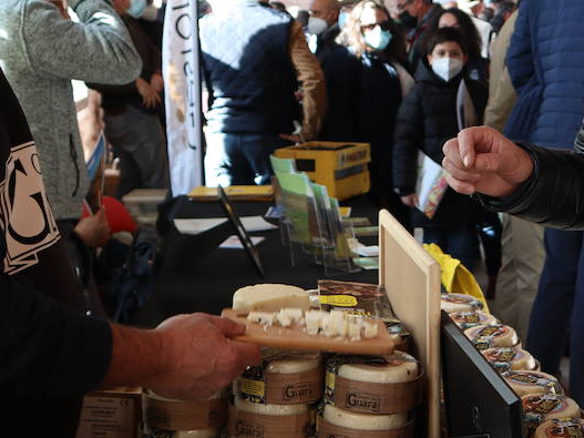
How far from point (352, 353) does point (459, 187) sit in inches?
14.7

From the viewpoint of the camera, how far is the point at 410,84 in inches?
246

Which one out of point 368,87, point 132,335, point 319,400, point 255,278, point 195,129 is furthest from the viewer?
point 368,87

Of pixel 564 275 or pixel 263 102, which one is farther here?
pixel 263 102

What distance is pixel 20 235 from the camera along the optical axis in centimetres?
144

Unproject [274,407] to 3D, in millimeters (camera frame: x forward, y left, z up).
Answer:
(1674, 24, -291)

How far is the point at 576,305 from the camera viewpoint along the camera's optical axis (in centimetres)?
328

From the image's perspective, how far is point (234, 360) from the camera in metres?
1.54

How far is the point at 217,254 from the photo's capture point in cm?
358

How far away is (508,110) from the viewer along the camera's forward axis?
458 centimetres

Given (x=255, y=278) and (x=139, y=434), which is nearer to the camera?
(x=139, y=434)

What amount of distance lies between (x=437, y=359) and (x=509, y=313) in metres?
3.26

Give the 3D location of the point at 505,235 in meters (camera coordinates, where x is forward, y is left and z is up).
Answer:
(4.75, -0.98, -0.08)

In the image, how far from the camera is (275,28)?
5.67 m

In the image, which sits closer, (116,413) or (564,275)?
(116,413)

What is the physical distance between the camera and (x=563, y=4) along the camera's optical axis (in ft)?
10.7

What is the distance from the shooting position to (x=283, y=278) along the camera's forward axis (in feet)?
10.3

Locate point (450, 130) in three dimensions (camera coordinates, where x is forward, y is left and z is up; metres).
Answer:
(5.33, -0.81, 0.45)

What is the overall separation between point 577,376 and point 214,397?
6.58ft

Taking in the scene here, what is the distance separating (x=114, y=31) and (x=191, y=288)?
104 centimetres

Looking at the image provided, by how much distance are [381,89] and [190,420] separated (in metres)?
4.67

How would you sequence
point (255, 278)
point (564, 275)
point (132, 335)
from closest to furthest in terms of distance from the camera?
point (132, 335)
point (255, 278)
point (564, 275)

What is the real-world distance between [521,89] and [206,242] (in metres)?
1.37
